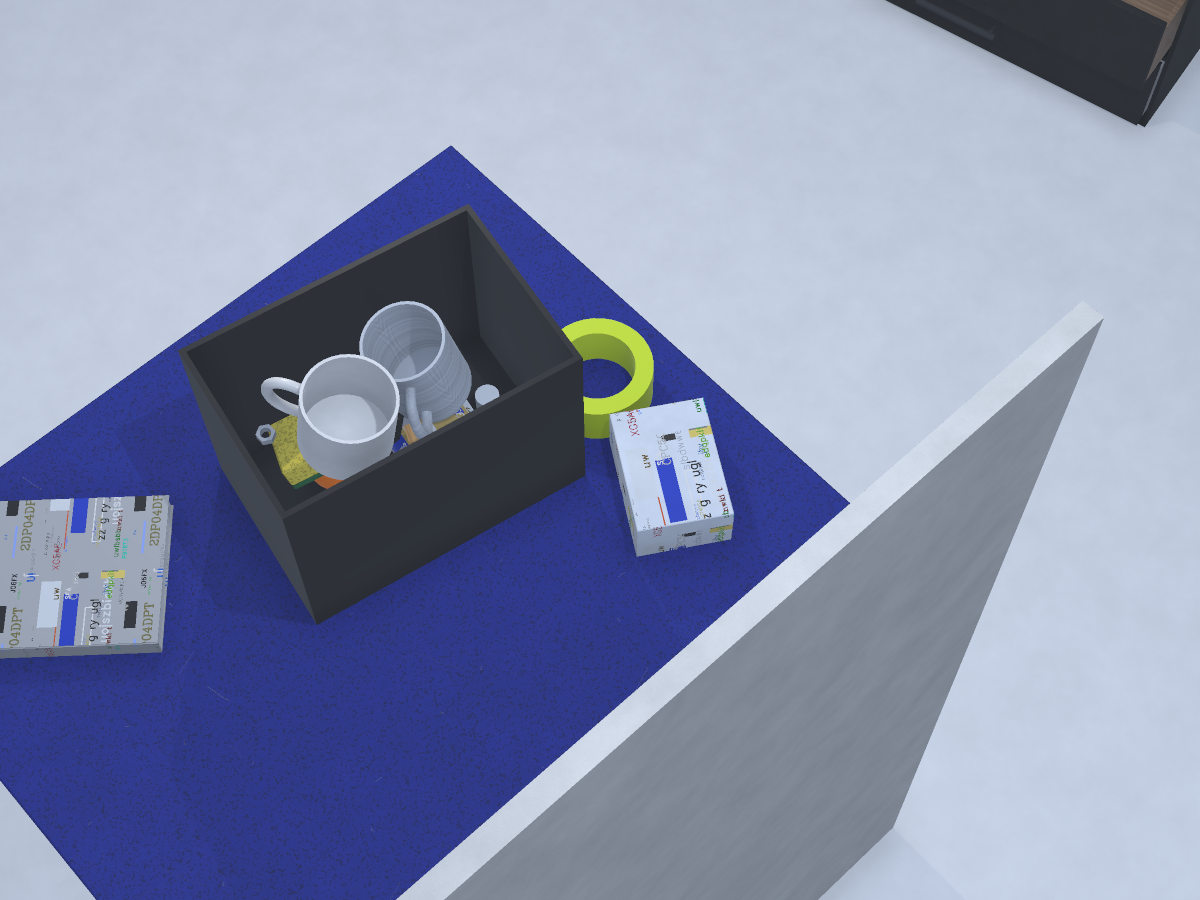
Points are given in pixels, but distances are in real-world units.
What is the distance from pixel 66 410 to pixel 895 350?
46.36 inches

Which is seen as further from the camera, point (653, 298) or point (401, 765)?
point (653, 298)

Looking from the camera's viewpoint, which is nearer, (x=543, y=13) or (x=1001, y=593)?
(x=1001, y=593)

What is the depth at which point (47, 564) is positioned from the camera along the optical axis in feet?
5.98

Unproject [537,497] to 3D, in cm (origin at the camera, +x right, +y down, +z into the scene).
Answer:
(-6.1, 4.6, 186.9)

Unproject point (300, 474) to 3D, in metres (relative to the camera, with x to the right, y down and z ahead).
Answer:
(-0.274, 0.022, 1.750)

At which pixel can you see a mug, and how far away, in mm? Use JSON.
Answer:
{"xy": [341, 413], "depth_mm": 1736}

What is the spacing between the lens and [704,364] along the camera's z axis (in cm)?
273.0

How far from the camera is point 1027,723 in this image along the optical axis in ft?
8.09

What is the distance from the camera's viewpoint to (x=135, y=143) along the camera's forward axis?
2.93 metres

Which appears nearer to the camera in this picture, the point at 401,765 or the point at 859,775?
the point at 401,765

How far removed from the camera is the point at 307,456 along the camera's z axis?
170.3 cm

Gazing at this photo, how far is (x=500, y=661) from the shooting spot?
179.6 cm

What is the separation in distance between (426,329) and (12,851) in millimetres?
1023

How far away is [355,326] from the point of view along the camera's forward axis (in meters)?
1.82

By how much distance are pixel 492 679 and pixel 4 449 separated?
3.813 ft

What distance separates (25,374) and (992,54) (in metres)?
1.55

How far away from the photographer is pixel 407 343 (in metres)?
1.82
